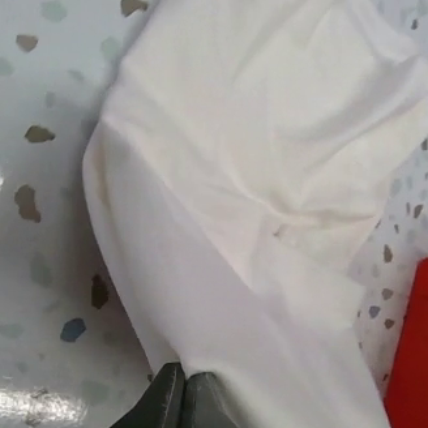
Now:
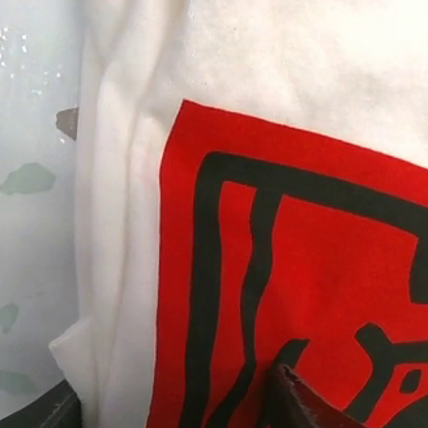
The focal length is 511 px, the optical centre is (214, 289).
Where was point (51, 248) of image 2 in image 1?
[8, 107]
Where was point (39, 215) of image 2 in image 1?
[3, 87]
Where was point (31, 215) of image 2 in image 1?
out of view
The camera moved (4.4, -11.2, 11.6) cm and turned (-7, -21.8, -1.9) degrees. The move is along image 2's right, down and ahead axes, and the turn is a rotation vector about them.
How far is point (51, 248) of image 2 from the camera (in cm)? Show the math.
In image 1: (8, 107)
Lens distortion: small
Corrected for the turn = (8, 107) rotated by (7, 21.8, 1.9) degrees = (215, 46)
Shift in y = 46 − 248 = -202 px
Pixels from centre = 46 − 289 = -243 px
Depth = (focal length × move down − pixels from centre × move ahead) / shift = (511 × (-11.2) − (-243) × 11.6) / (-202) = (-5723.2 − (-2818.8)) / (-202) = -2904.4 / (-202) = 14.4 cm
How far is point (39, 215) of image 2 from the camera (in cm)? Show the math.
In image 1: (3, 87)
Lens distortion: small
Corrected for the turn = (3, 87) rotated by (7, 21.8, 1.9) degrees = (210, 26)
Shift in y = 26 − 215 = -189 px
Pixels from centre = 26 − 289 = -263 px
Depth = (focal length × move down − pixels from centre × move ahead) / shift = (511 × (-11.2) − (-263) × 11.6) / (-189) = (-5723.2 − (-3050.8)) / (-189) = -2672.4 / (-189) = 14.1 cm
